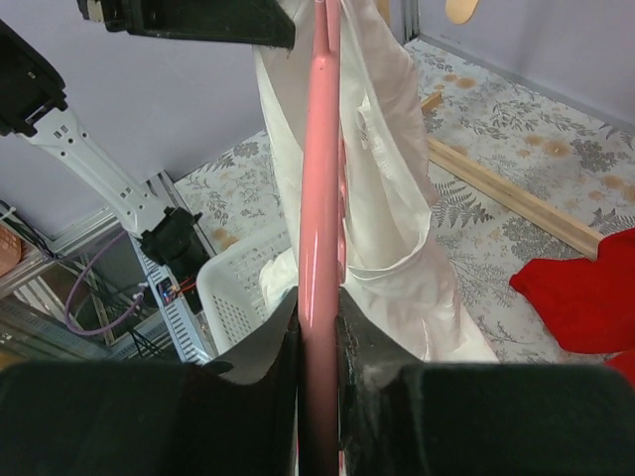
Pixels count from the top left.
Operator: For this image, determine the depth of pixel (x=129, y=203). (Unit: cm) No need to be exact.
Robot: 54 cm.
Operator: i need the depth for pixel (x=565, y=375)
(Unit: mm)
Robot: 33 mm.
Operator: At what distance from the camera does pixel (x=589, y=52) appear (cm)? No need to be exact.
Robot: 68 cm.
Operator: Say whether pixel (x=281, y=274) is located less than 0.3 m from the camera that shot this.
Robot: No.
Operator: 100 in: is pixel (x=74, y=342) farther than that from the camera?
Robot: No.
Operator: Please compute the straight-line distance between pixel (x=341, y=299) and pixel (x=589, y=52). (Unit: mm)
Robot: 811 mm.
